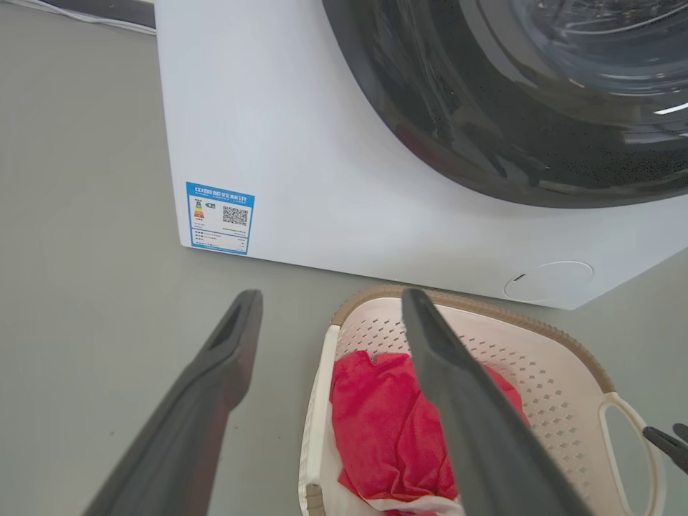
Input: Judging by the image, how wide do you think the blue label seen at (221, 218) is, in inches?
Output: 2.8 inches
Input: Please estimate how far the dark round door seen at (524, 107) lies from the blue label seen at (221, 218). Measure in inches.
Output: 13.0 inches
